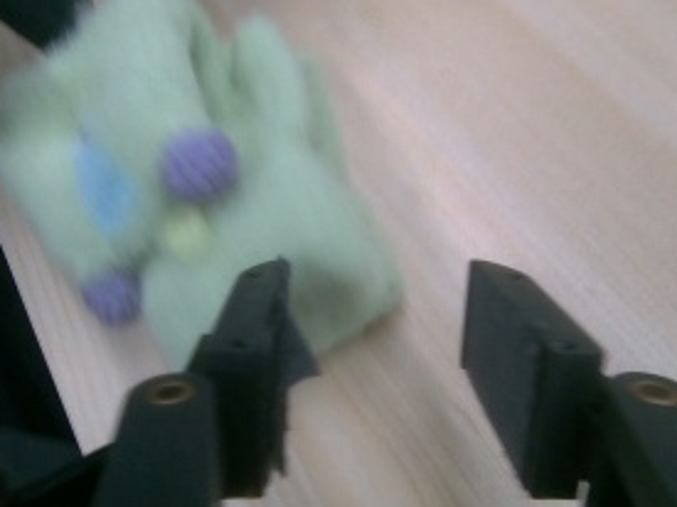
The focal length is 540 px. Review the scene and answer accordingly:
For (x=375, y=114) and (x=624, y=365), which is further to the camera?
(x=375, y=114)

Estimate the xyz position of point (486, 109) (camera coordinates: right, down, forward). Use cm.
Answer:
(4.6, -4.5, 17.0)

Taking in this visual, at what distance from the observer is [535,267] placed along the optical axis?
0.489ft

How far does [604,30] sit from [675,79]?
2.7 centimetres

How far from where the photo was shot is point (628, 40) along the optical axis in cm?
17.1

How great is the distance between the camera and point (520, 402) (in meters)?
0.07

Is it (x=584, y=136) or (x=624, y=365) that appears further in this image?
(x=584, y=136)

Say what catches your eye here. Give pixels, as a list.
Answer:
- toy (190, 217)

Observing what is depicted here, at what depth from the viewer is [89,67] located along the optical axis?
0.14m

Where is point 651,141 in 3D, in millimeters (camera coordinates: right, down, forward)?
(91, -32, 157)

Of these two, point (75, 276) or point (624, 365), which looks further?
point (75, 276)

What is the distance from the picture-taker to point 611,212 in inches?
5.95

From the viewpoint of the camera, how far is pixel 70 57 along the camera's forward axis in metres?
0.15

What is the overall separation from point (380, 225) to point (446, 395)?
5.2cm

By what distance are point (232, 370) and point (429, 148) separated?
12.1cm

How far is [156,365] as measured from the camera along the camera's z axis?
0.16 m

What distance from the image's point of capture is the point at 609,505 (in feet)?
0.21

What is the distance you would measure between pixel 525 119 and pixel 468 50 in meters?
0.03
